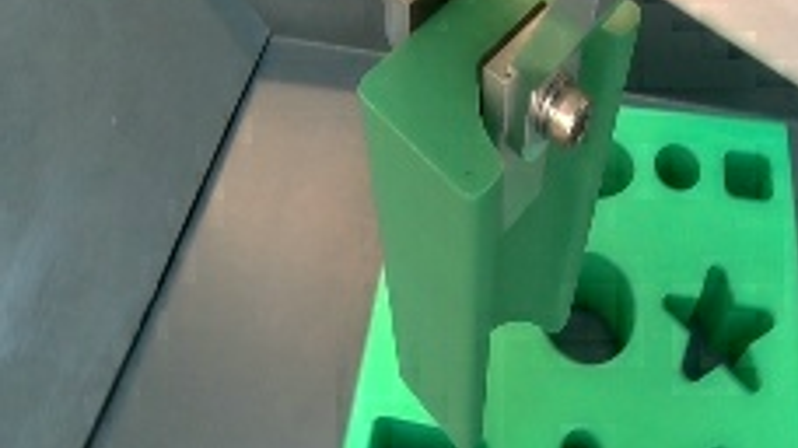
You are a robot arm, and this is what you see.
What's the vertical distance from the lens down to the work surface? Roughly 0.320 m
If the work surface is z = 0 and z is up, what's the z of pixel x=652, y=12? Roughly 0.053 m
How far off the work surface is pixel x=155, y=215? Roughly 0.015 m
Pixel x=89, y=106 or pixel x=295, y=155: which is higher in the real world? Pixel x=89, y=106
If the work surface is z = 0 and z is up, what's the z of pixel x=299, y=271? Roughly 0.000 m
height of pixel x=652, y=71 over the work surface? Roughly 0.016 m
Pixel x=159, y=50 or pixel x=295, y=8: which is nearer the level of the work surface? Pixel x=295, y=8
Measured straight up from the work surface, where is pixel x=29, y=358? Roughly 0.036 m
